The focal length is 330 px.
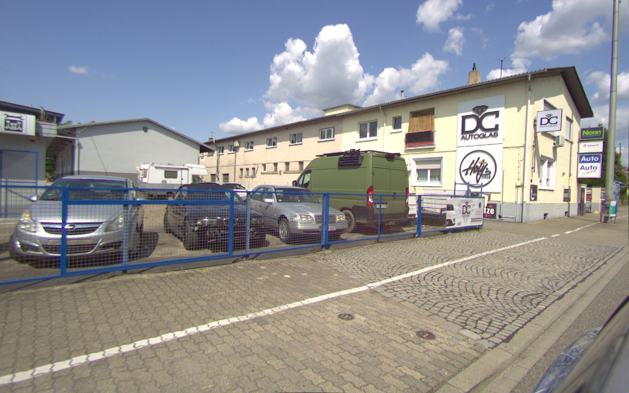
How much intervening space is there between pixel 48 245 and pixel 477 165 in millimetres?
19123

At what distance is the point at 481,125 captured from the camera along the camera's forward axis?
1802 centimetres

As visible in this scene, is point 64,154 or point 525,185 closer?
point 525,185

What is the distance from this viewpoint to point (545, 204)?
58.2ft

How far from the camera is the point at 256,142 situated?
3641 cm

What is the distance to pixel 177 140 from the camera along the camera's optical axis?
108 ft

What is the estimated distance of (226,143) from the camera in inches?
1655

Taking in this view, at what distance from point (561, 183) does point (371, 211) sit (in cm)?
1688

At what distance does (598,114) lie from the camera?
23317mm

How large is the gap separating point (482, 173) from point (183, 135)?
89.8 feet

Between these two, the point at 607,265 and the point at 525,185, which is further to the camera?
the point at 525,185

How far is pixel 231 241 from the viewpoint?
6.92 metres

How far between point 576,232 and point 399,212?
29.9 feet

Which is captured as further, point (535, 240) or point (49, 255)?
point (535, 240)

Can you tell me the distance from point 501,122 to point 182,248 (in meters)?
17.2

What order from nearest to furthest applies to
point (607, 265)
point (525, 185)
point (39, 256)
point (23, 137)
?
1. point (39, 256)
2. point (607, 265)
3. point (23, 137)
4. point (525, 185)

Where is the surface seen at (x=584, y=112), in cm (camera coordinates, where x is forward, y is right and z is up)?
(2342, 1977, 554)

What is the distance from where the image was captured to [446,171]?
64.8 ft

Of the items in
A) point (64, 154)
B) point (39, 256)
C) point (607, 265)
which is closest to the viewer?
point (39, 256)

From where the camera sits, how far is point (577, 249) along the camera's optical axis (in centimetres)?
904

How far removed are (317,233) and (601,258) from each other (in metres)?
6.76

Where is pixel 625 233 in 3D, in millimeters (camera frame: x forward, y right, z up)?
(13784, 13377, -1645)

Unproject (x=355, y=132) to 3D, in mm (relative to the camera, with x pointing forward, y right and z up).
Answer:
(25267, 3482, 4502)
